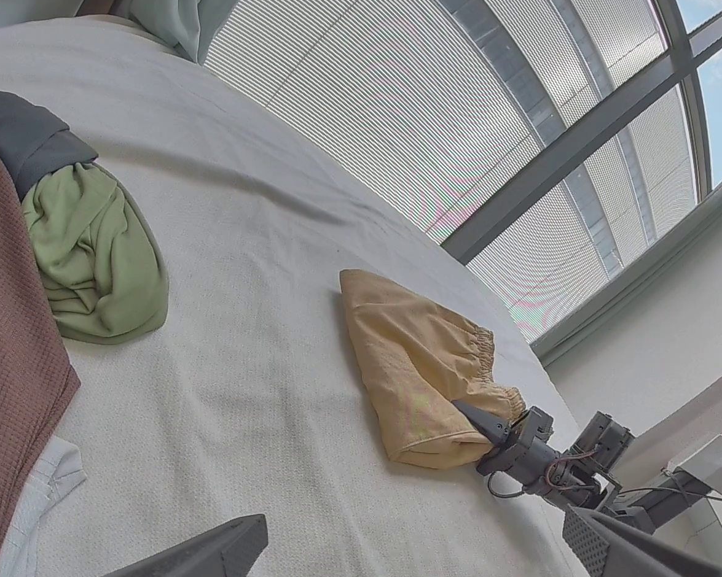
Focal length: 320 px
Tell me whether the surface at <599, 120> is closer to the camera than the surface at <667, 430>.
yes
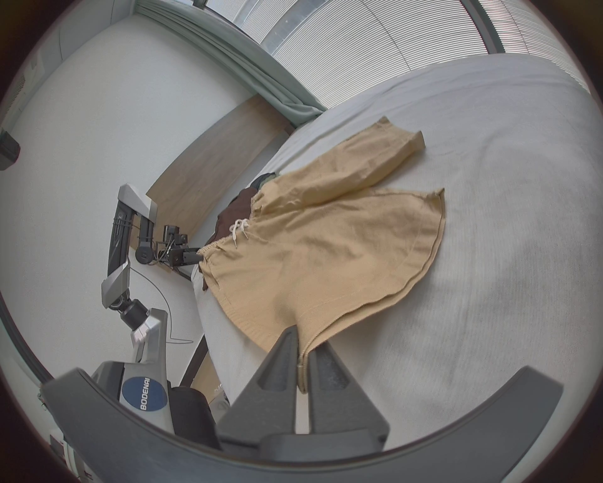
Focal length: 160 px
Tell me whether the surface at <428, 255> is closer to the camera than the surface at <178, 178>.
yes
